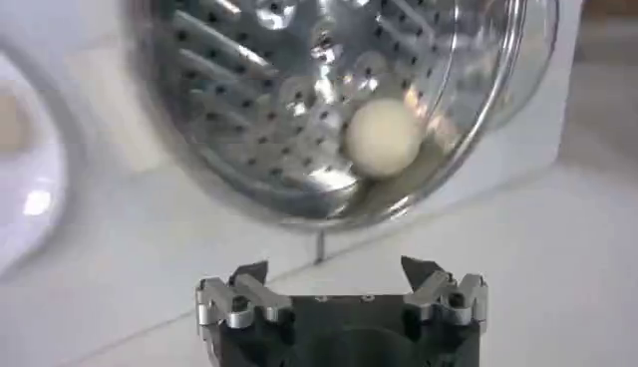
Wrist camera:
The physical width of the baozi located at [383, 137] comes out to 70 mm.
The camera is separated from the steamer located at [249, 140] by 291 mm.
